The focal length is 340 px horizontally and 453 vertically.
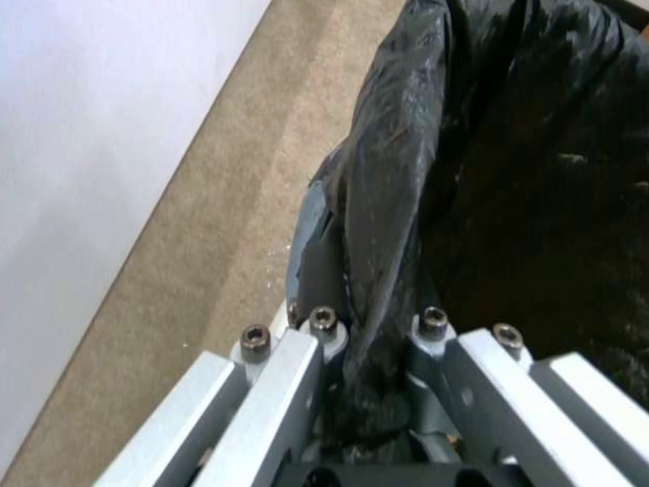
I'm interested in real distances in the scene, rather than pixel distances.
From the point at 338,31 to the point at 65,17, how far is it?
2.089 feet

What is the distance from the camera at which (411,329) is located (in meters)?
0.099

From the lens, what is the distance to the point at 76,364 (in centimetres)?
43.8

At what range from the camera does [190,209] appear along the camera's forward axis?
55.4cm

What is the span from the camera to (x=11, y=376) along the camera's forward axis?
355 mm

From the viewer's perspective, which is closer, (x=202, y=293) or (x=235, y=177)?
(x=202, y=293)

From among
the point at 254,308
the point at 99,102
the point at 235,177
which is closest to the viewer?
the point at 99,102

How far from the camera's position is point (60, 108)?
315 millimetres

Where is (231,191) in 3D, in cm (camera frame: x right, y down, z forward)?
(-15.9, -6.7, 58.2)

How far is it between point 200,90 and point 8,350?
0.383 meters

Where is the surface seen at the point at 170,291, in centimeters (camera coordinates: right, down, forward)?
(-22.5, 5.2, 49.7)

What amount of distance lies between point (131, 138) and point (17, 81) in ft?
0.561

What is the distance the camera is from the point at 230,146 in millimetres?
619

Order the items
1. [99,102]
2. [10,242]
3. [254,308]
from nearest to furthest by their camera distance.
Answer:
[10,242] < [99,102] < [254,308]

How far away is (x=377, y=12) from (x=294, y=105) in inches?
14.81

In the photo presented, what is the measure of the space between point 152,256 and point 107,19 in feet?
0.842

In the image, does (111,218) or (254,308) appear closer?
(111,218)

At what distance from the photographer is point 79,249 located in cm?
40.2

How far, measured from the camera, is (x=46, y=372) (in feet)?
1.321

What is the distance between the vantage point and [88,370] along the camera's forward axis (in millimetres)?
438

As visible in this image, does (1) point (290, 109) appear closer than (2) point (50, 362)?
No

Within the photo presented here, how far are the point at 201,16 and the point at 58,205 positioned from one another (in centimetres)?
29.3

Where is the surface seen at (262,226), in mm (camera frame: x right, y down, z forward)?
(-103, -21, 567)
